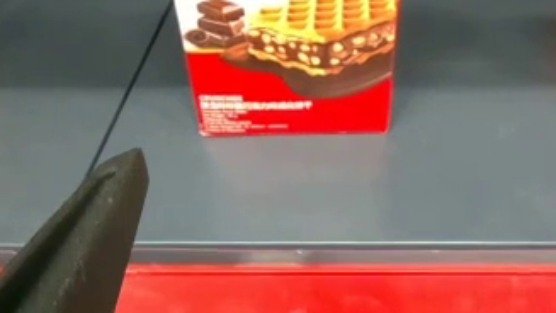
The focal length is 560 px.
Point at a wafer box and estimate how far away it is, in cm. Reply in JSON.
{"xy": [284, 0], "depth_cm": 24.9}
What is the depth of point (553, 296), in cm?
23.3
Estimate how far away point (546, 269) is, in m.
0.228
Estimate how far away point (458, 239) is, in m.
0.236
